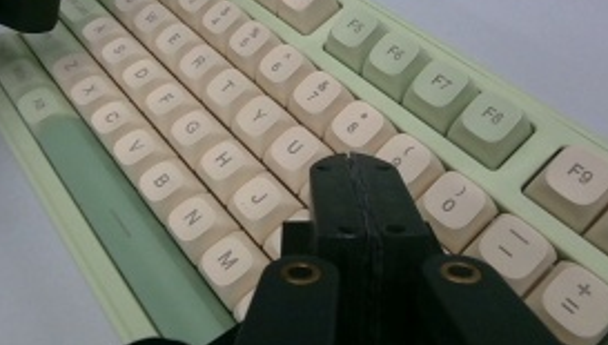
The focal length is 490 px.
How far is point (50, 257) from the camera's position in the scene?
0.185 metres

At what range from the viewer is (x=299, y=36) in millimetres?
183

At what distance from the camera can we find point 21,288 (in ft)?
0.592

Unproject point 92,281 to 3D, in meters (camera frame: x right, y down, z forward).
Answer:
(-0.067, 0.034, 0.153)

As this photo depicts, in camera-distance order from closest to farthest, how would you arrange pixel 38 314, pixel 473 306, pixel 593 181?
pixel 473 306
pixel 593 181
pixel 38 314

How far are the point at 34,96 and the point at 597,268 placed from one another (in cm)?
20.2

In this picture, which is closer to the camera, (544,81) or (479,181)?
(479,181)

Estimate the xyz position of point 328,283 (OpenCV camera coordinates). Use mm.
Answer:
(3, 15, 65)

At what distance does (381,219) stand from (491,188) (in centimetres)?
7.5

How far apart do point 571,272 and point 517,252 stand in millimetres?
13

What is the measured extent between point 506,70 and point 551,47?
21 mm

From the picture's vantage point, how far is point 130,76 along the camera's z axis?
18.5 centimetres

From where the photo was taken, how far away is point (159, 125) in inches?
6.83

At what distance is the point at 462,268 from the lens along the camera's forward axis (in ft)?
0.220

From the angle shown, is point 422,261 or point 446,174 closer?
point 422,261

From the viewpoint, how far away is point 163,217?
0.154 m

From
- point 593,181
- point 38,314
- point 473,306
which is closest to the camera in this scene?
point 473,306

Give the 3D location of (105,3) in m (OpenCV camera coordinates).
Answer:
(-0.090, -0.077, 0.217)

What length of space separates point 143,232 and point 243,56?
0.071 metres

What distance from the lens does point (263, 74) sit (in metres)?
0.170

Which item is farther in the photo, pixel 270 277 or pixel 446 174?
pixel 446 174

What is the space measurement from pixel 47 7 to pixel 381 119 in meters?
0.128

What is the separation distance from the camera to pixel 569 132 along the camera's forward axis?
14.1 centimetres
